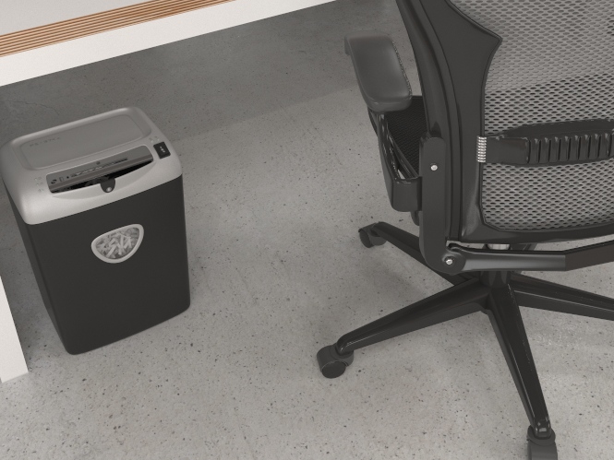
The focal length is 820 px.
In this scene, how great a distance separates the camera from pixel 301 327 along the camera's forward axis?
1899mm

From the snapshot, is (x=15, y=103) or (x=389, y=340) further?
(x=15, y=103)

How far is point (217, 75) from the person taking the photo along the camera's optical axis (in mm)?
2940

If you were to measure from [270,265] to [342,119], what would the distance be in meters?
0.76

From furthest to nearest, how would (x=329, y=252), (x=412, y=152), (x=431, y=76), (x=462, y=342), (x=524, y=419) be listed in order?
(x=329, y=252) → (x=462, y=342) → (x=524, y=419) → (x=412, y=152) → (x=431, y=76)

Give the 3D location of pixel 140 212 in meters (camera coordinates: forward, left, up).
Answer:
(1.70, 0.35, 0.04)

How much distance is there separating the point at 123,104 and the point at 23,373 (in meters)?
1.23

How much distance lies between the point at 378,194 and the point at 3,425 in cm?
113

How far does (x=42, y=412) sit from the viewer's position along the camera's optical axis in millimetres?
1726

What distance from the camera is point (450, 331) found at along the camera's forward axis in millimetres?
1877

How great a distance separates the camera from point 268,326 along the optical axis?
1905 mm

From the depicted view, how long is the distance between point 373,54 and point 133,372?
87 centimetres

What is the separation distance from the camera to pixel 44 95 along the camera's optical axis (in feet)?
9.36

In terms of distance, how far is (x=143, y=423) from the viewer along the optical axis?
5.56 ft

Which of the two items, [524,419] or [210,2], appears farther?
[524,419]

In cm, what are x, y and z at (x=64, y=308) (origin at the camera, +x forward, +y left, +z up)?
(174, 51, -16)

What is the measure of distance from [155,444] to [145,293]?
1.11ft

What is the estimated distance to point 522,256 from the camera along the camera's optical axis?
1389 millimetres

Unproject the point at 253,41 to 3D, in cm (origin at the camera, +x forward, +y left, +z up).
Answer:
(317, 21, 75)

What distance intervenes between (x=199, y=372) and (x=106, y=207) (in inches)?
16.5

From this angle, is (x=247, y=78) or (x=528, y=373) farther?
(x=247, y=78)

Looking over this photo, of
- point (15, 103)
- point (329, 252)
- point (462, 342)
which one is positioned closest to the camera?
point (462, 342)

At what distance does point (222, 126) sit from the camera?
2.64 m
